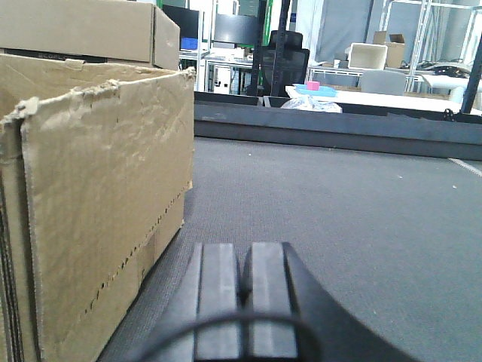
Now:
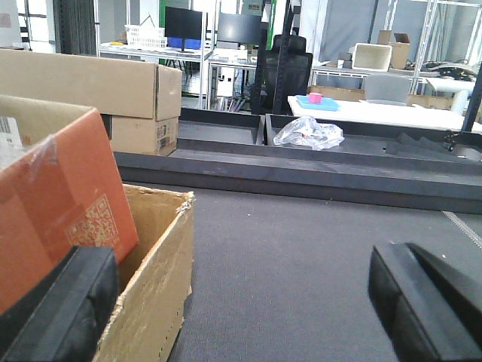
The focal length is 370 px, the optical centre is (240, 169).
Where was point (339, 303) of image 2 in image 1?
[348, 215]
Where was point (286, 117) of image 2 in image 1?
[284, 98]
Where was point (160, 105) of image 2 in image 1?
[157, 50]
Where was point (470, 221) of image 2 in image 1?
[477, 165]
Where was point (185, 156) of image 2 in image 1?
hidden
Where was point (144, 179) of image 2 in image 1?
hidden
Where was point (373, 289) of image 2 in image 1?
on the gripper
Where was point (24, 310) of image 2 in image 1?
on the gripper
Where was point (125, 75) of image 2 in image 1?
[121, 15]
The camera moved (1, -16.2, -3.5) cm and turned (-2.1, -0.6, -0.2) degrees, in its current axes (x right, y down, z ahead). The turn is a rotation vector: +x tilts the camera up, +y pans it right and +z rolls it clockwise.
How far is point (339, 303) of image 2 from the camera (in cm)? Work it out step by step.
Match in image 1: (348, 215)
Lens distortion: small
With the camera's turn undone = (348, 215) rotated by (2.1, 0.6, 0.2) degrees = (352, 202)
Parallax in y = 202 − 303 = -101 px
Pixels from centre = 202 − 169 = 33 px
Depth = (focal length × move down − pixels from centre × move ahead) ÷ parallax = (370 × (-16.2) − 33 × (-3.5)) ÷ (-101) = (-5994 − (-115.5)) ÷ (-101) = -5878.5 ÷ (-101) = 58.2 cm
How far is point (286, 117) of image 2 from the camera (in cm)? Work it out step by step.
Match in image 1: (284, 98)
Lens distortion: small
With the camera's turn undone = (284, 98) rotated by (2.1, 0.6, 0.2) degrees = (289, 84)
Parallax in y = 84 − 117 = -33 px
Pixels from centre = 84 − 169 = -85 px
Depth = (focal length × move down − pixels from centre × move ahead) ÷ parallax = (370 × (-16.2) − (-85) × (-3.5)) ÷ (-33) = (-5994 − 297.5) ÷ (-33) = -6291.5 ÷ (-33) = 190.7 cm
